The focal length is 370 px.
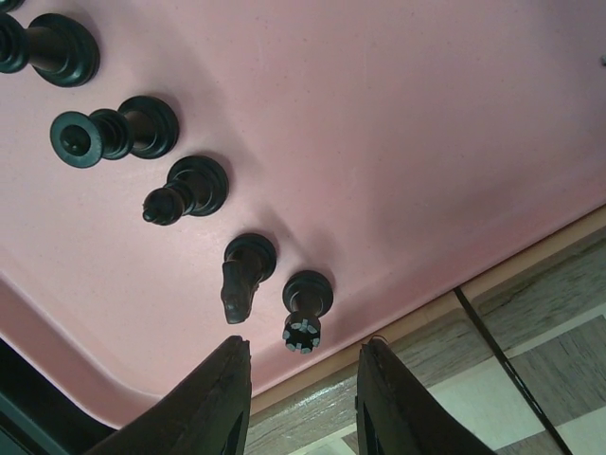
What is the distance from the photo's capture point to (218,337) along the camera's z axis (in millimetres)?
141

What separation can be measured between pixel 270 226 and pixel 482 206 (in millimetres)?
68

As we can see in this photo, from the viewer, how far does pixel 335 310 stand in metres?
0.13

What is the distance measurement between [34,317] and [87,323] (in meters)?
0.02

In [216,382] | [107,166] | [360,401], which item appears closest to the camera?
[216,382]

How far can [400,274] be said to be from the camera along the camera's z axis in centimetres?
12.5

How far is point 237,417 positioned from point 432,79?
102mm

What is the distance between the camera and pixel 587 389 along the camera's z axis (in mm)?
109

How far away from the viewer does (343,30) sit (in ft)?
0.34

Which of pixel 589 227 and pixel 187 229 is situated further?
pixel 187 229

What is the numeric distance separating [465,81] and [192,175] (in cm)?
8.3

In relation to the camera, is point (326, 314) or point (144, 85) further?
point (326, 314)

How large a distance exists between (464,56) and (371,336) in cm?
8.8

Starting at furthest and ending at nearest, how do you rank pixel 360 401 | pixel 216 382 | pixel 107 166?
pixel 107 166 > pixel 360 401 > pixel 216 382

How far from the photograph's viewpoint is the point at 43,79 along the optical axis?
4.47 inches

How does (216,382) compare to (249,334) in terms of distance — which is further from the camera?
(249,334)

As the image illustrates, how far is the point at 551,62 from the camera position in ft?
0.33

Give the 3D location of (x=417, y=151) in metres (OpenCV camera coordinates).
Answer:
(0.034, -0.023, 0.112)

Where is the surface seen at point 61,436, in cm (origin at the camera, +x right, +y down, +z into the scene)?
(-11.7, 10.1, 17.7)

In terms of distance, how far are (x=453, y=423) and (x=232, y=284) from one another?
0.07m

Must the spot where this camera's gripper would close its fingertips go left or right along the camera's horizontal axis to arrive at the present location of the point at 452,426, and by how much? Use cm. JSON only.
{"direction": "right", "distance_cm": 2.1}

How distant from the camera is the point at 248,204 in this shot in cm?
12.2

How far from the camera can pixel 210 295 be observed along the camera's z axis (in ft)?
0.44

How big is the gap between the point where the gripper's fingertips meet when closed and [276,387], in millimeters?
43

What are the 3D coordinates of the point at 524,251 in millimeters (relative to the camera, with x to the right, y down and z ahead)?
(64, 7, 108)

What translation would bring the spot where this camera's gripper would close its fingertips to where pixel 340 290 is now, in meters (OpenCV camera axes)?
(0.012, -0.012, 0.035)

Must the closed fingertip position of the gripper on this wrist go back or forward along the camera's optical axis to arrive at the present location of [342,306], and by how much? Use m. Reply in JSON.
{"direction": "forward", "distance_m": 0.036}
